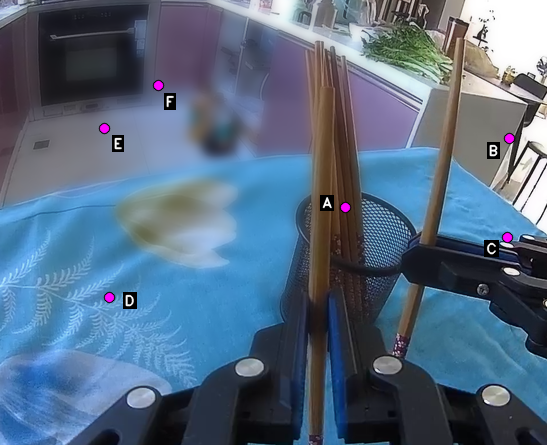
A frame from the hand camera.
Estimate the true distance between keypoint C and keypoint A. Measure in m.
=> 0.315
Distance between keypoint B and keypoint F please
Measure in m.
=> 2.153
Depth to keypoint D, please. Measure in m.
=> 0.264
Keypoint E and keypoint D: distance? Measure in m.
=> 2.057
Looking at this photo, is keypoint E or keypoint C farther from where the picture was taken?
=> keypoint E
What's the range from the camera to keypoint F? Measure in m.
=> 2.239
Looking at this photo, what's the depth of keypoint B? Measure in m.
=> 1.037
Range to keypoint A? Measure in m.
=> 0.258
